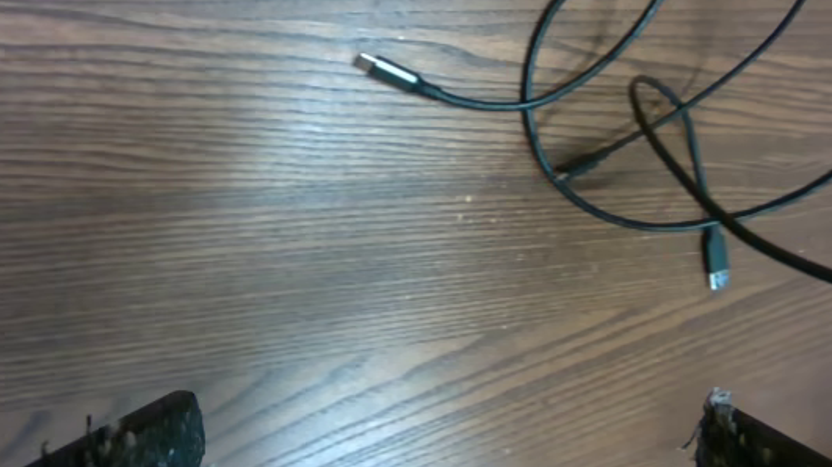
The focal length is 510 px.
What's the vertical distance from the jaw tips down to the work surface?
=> 0.173 m.
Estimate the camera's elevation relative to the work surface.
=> 0.253 m.
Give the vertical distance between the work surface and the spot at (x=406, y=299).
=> 0.000 m.
